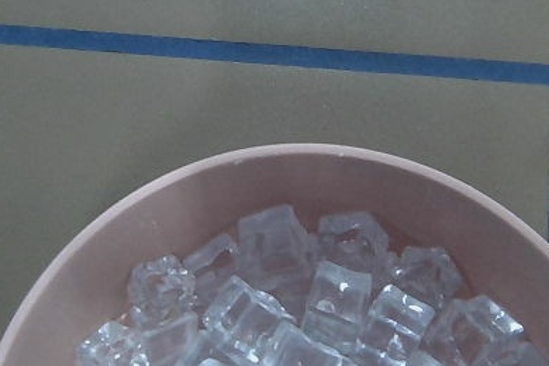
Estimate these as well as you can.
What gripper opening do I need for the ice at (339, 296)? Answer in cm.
Around 2.1 centimetres
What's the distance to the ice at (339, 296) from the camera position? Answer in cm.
Around 23.7 centimetres
